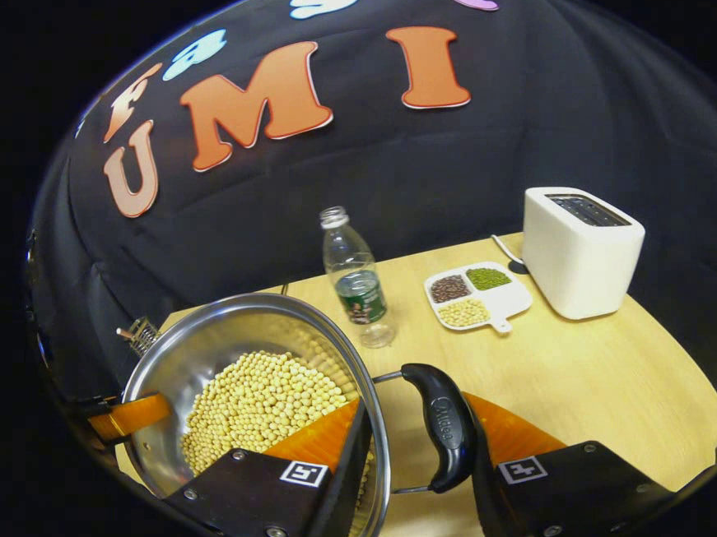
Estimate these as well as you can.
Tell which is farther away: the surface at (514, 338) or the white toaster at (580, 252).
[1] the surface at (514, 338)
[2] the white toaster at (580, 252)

1

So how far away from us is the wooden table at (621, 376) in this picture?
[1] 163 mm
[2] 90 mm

1

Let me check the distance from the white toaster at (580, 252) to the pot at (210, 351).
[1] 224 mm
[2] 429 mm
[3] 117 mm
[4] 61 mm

2

